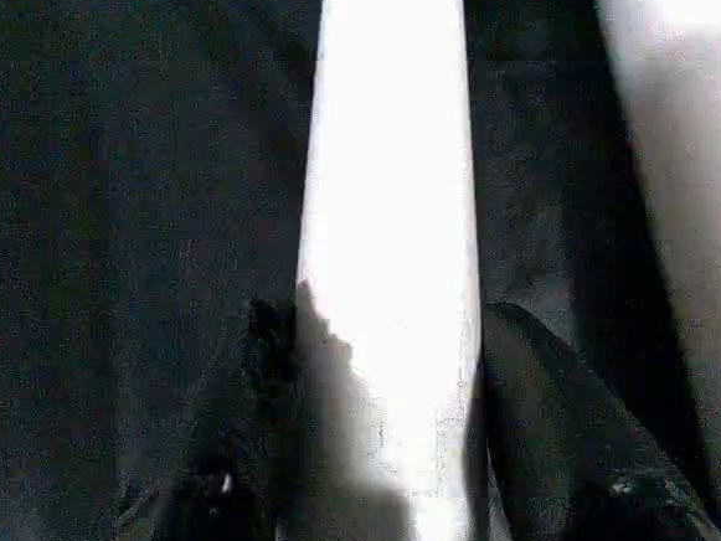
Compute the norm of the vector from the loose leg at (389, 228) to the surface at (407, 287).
1.2 cm
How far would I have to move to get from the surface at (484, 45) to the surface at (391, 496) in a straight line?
19.4 cm
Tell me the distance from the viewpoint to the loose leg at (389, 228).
9.4 cm
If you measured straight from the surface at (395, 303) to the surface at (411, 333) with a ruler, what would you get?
0.6 cm
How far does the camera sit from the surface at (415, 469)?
7.9 cm
